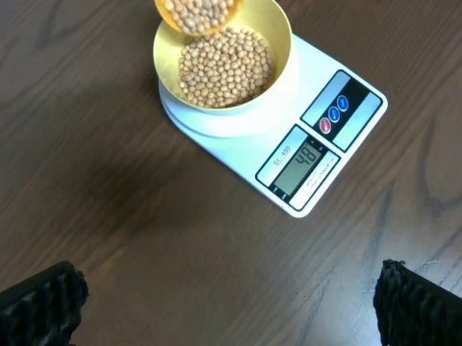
Is the robot's tool lined up with the white scale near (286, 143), allowing 2 inches of error? Answer: No.
In which direction and by how much should the end effector translate sideways to align with the pale-yellow bowl near (261, 17)? No need to be exact. Use a full sentence. Answer: With respect to the gripper tips, the lateral displacement of the pale-yellow bowl near (261, 17) is 1 inch right.
What offset, measured in the gripper's frame, separates the fingertips from the scoop near (228, 19)? No need to be exact. Use a full sentence. Answer: Expressed in the hand's own frame, the displacement to the scoop near (228, 19) is 0 inches left, 3 inches up and 9 inches forward.
wrist view, how much up or down to line the jaws with the pale-yellow bowl near (261, 17)? No need to be exact. Use a full sentence. Answer: From the hand camera's perspective, the pale-yellow bowl near (261, 17) is offset from the gripper centerline by 3 inches up.
